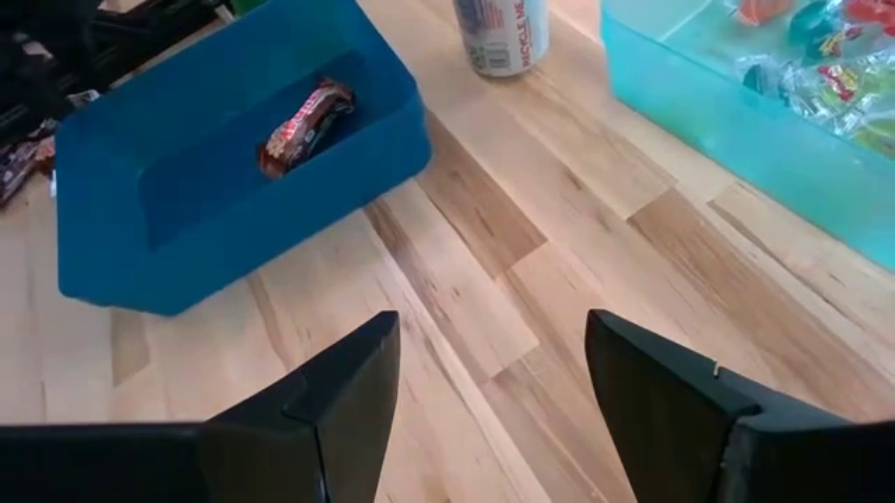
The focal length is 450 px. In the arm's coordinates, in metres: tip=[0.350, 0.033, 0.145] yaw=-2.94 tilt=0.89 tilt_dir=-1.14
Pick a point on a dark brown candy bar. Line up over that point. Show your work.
Dark brown candy bar: pixel (287, 148)
Where the gripper would land: (555, 420)
Offset right in the image ≈ -0.176 m
Offset up in the image ≈ 0.195 m
Image right, in the arm's axes = (cos(yaw), sin(yaw)) = (cos(-2.94), sin(-2.94)) = (-0.980, -0.200)
Image up, in the arm's axes = (-sin(yaw), cos(yaw)) = (0.200, -0.980)
Move = offset right * image right + offset up * image up = -0.176 * (-0.980, -0.200) + 0.195 * (0.200, -0.980) = (0.211, -0.156) m
Target = tip + move = (0.350, 0.033) + (0.211, -0.156) = (0.561, -0.123) m
Distance to move = sqrt(0.211^2 + (-0.156)^2) = 0.262 m
Already lined up (within 0.02 m)? 0.262 >= 0.02, so no
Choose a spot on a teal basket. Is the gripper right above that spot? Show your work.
Teal basket: pixel (793, 168)
Where the gripper would land: (555, 420)
Offset right in the image ≈ 0.138 m
Offset up in the image ≈ 0.117 m
Image right, in the arm's axes = (cos(yaw), sin(yaw)) = (cos(-2.94), sin(-2.94)) = (-0.980, -0.200)
Image up, in the arm's axes = (-sin(yaw), cos(yaw)) = (0.200, -0.980)
Move = offset right * image right + offset up * image up = 0.138 * (-0.980, -0.200) + 0.117 * (0.200, -0.980) = (-0.112, -0.142) m
Target = tip + move = (0.350, 0.033) + (-0.112, -0.142) = (0.238, -0.109) m
Distance to move = sqrt((-0.112)^2 + (-0.142)^2) = 0.181 m
Lined up (within 0.02 m)? 0.181 >= 0.02, so no
